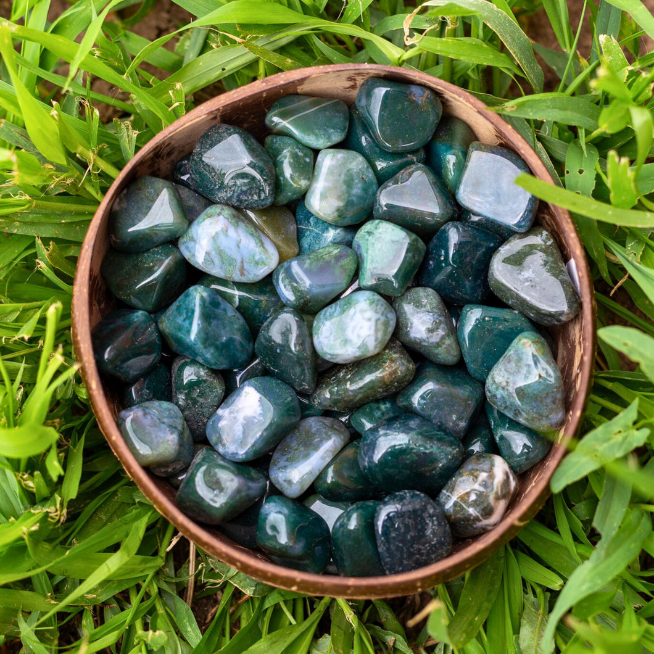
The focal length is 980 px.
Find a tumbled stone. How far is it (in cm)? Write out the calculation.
Position in the image: (534, 278)
Edge pixels: (507, 241), (566, 321)
Size in pixels = sqrt((566 - 507)**2 + (321 - 241)**2) = 99 px
Real size ~ 2.4 cm
Distance from the camera = focal length * real size / size in pixels = 980 * 2.4 / 99 = 23.8 cm
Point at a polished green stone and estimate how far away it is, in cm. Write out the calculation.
Position in the image: (365, 380)
Edge pixels: (311, 401), (411, 360)
Size in pixels = sqrt((411 - 311)**2 + (401 - 360)**2) = 108 px
Real size ~ 2.7 cm
Distance from the camera = focal length * real size / size in pixels = 980 * 2.7 / 108 = 24.5 cm
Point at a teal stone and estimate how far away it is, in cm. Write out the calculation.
Position in the image: (409, 455)
Edge pixels: (359, 451), (462, 459)
Size in pixels = sqrt((462 - 359)**2 + (459 - 451)**2) = 103 px
Real size ~ 2.6 cm
Distance from the camera = focal length * real size / size in pixels = 980 * 2.6 / 103 = 24.7 cm
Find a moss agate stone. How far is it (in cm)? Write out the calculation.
Position in the image: (527, 384)
Edge pixels: (516, 337), (542, 431)
Size in pixels = sqrt((542 - 516)**2 + (431 - 337)**2) = 98 px
Real size ~ 2.4 cm
Distance from the camera = focal length * real size / size in pixels = 980 * 2.4 / 98 = 24.0 cm
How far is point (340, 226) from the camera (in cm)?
26.1
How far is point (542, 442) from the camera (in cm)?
24.2
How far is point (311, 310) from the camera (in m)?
0.257
